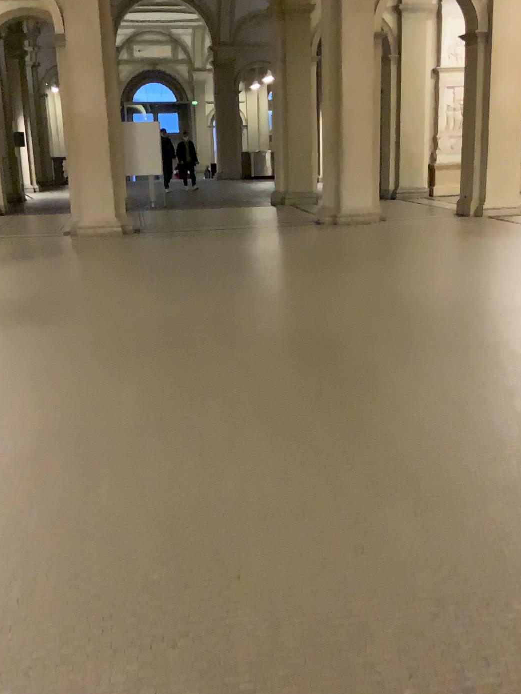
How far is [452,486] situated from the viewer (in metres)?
3.44

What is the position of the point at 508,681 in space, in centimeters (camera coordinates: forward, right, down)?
(223, 69, 93)

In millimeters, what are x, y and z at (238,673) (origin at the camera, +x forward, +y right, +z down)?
(2290, -63, 929)

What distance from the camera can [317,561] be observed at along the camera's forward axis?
9.43ft

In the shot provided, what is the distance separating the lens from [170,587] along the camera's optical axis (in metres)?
2.74

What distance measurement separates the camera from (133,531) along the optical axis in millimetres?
3121

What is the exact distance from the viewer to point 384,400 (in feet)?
15.1

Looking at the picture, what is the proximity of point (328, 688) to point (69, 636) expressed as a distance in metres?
0.82

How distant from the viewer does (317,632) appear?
2.46m

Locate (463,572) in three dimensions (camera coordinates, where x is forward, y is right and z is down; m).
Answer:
(2.77, 0.70, 0.78)

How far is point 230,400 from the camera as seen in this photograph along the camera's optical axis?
4701mm

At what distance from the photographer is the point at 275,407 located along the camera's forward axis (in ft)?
14.9

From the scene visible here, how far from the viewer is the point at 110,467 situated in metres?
3.75
